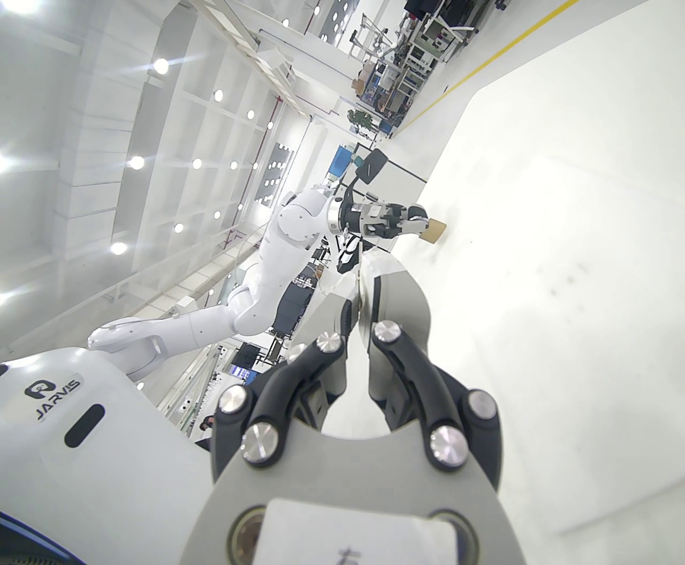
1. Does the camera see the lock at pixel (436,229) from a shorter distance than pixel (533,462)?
Nope.
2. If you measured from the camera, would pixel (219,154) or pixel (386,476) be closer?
pixel (386,476)
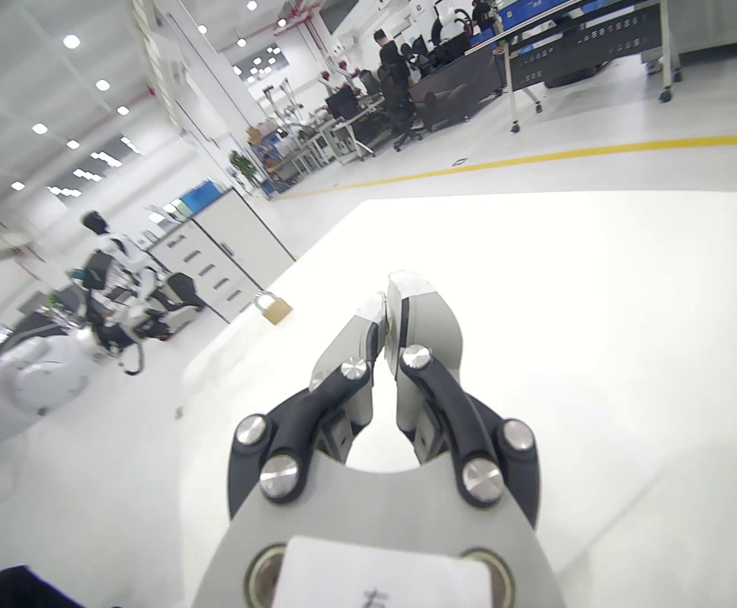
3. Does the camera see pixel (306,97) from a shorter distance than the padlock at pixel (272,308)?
Nope.
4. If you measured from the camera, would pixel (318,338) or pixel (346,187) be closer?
pixel (318,338)
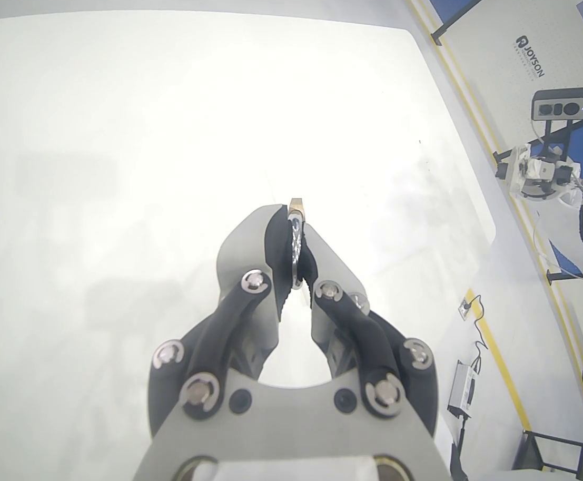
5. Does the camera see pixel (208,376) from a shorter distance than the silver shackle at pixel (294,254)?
Yep.
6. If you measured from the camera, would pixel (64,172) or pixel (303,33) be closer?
pixel (64,172)
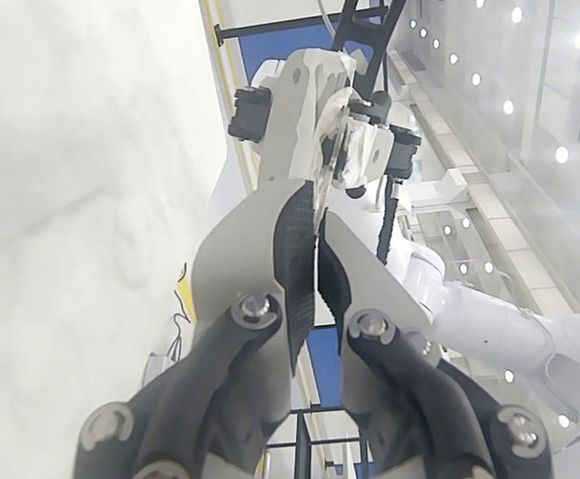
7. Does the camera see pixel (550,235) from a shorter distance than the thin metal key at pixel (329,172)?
Nope.
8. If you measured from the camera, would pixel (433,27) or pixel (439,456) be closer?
pixel (439,456)
